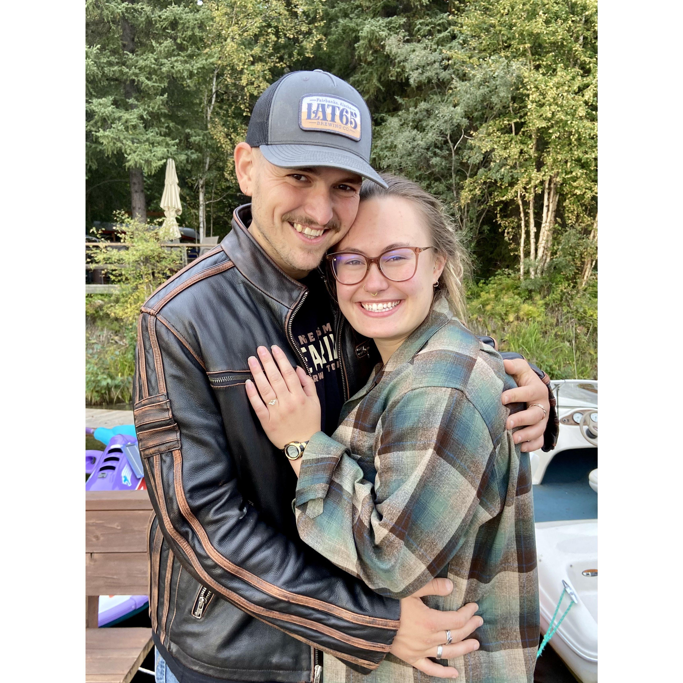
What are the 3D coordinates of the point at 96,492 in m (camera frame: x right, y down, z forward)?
(-1.12, 0.69, 2.62)

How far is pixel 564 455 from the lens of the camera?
4.33m

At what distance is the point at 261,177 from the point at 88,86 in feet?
46.1

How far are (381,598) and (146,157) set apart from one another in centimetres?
1307

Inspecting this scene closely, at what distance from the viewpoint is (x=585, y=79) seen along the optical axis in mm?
10445

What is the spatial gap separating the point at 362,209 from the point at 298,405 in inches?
20.3

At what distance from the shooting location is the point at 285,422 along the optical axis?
1.26 metres

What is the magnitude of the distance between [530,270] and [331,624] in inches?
435

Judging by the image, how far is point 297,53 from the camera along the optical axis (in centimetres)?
1389

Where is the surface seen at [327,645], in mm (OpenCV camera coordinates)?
(-30, 639, 1201)

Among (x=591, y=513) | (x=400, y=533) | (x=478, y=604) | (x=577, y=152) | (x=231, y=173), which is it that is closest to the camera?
(x=400, y=533)

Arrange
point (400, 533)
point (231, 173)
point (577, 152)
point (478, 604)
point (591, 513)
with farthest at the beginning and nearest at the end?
point (231, 173) → point (577, 152) → point (591, 513) → point (478, 604) → point (400, 533)

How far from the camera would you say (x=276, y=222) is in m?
1.38

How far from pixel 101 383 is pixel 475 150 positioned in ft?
26.6

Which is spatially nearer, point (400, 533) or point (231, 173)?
point (400, 533)

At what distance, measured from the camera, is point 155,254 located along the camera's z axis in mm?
10477

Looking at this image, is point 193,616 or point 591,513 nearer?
point 193,616

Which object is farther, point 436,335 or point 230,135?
point 230,135

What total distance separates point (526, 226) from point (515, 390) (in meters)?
11.5

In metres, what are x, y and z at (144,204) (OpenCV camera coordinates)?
(-5.11, -3.54, 14.80)

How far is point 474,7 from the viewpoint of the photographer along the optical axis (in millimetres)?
11594

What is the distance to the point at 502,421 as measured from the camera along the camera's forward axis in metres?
1.23

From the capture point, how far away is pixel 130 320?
1039 cm
